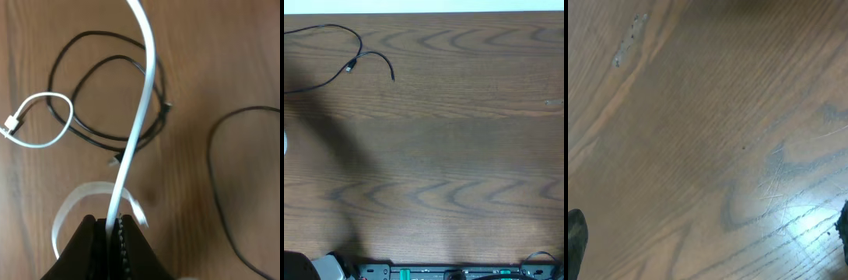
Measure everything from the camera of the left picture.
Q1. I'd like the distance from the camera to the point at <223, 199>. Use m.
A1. 0.400m

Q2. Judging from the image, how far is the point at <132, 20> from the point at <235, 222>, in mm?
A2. 344mm

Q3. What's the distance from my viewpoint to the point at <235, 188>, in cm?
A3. 41.0cm

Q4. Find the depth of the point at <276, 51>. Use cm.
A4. 47.5cm

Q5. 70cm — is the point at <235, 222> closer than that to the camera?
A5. yes

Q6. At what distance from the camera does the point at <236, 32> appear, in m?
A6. 0.448m

